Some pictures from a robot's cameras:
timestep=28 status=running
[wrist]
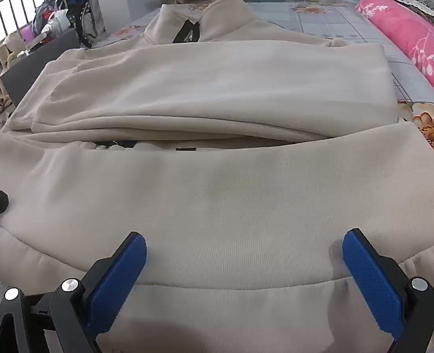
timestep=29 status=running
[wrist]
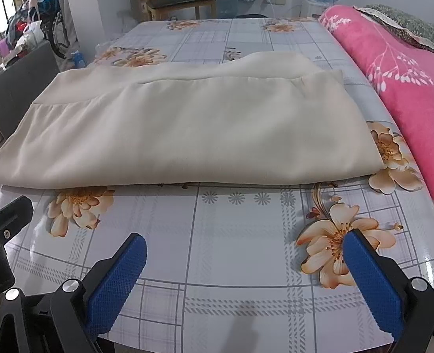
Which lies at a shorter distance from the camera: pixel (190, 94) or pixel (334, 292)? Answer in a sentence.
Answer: Pixel (334, 292) is nearer.
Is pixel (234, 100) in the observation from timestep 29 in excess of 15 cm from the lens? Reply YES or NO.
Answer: YES
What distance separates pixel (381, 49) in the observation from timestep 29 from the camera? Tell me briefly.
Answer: 39.8 cm or so.
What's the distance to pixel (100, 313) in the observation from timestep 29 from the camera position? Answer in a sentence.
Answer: It's roughly 6.7 cm from the lens.
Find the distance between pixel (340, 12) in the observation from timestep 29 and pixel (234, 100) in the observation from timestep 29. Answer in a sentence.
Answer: The distance is about 67.8 cm.
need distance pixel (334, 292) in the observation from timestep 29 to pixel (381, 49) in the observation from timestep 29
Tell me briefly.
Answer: Roughly 51.9 cm.
